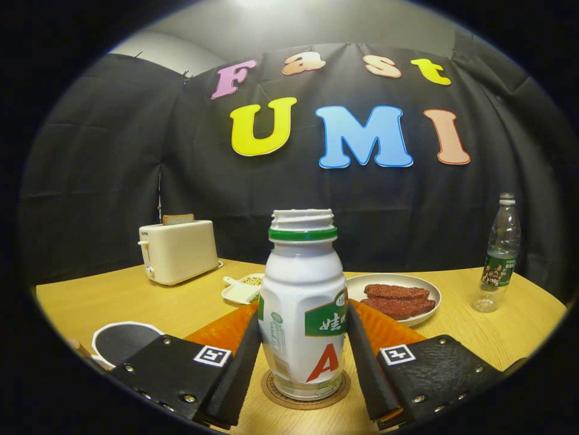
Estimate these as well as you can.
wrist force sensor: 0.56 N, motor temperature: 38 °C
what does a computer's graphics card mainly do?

renders images for the display

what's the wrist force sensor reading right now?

0.56 N

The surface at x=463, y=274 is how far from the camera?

about 30.6 cm

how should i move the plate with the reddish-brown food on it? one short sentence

keep it level so the food doesn't slide off.

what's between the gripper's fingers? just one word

bottle

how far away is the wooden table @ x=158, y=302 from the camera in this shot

about 32.7 cm

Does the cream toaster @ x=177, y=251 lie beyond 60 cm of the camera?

no

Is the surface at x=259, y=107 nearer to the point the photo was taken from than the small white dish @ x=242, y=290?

no

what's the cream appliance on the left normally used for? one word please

toasting

